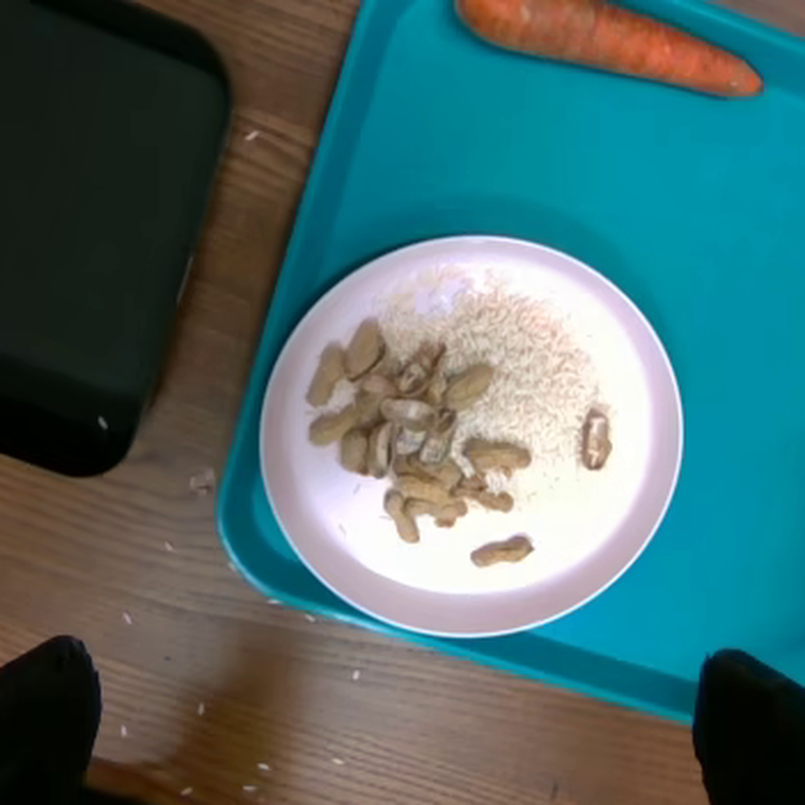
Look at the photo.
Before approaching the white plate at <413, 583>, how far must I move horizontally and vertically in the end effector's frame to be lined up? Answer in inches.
Move the gripper 0.3 in right and 6.4 in down.

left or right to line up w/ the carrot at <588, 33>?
Pretty sure it's right.

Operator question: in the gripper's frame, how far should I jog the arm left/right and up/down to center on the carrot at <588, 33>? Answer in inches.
To line the gripper up with the carrot at <588, 33> in its own frame, it should move 2.8 in right and 3.1 in up.

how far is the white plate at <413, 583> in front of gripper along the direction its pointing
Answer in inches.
Around 8.7 in forward.

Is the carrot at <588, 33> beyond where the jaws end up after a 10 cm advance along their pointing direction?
yep

